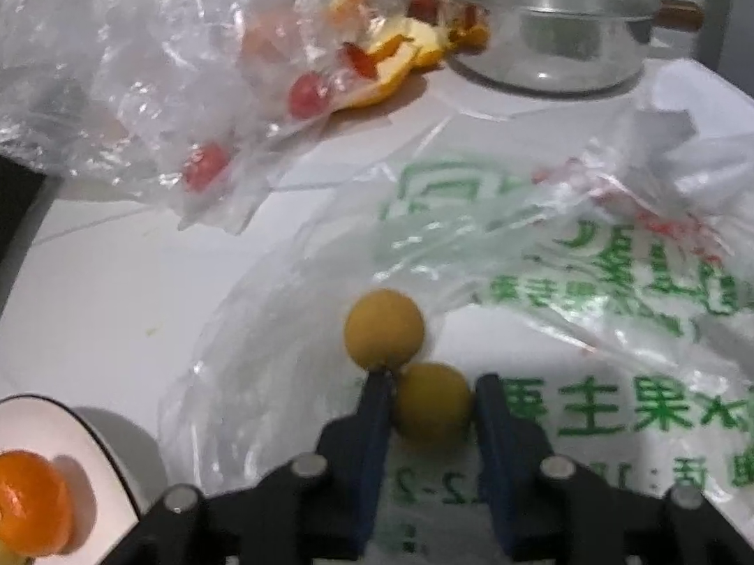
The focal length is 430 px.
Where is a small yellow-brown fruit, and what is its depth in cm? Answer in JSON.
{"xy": [384, 328], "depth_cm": 12.5}
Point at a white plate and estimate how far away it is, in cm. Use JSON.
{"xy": [89, 480], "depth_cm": 10.2}
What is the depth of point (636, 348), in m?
0.139
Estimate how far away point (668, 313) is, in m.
0.146
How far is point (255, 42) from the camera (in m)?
0.194
